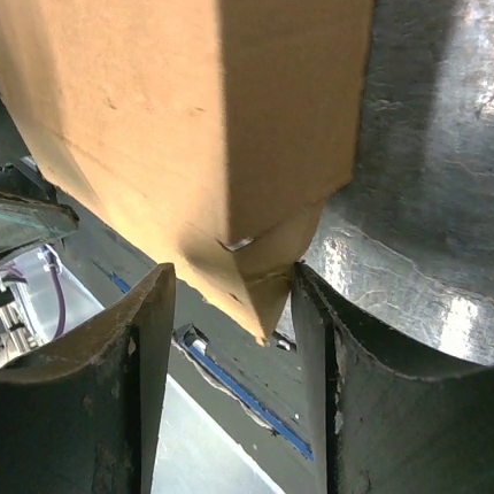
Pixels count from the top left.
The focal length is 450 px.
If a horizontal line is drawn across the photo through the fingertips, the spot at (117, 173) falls above it.
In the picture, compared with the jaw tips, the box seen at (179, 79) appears higher.
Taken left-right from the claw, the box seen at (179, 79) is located 0.010 m to the left.
